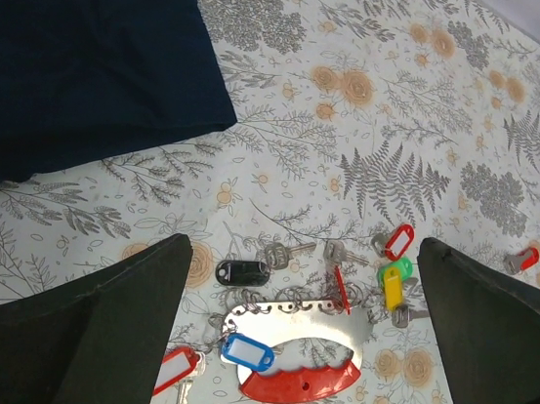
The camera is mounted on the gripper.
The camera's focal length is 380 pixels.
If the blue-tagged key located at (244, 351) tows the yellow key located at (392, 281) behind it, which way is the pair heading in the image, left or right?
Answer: Left.
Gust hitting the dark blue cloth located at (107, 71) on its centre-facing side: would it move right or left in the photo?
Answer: Left.
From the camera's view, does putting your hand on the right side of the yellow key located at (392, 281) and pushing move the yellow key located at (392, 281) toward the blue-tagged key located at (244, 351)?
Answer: Yes.
